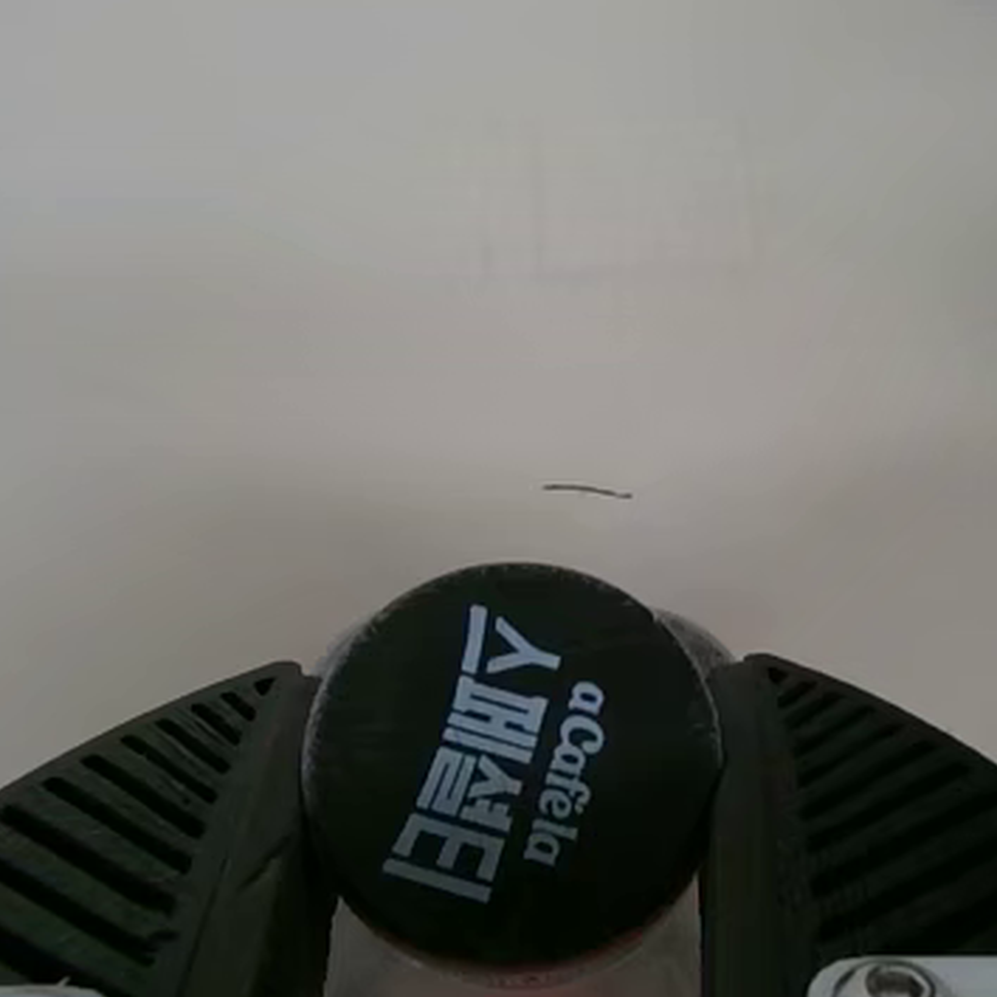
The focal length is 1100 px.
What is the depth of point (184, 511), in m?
0.28
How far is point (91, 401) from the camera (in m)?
0.29
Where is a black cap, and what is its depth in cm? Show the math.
Position in the image: (513, 753)
Endpoints: (305, 766), (719, 766)
Apparent size = 719 - 305 = 414 px
Physical size ≈ 4.0 cm
Distance = focal length · physical size / apparent size = 1100 · 4.0 / 414 = 10.6 cm
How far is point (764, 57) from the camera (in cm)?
33.3
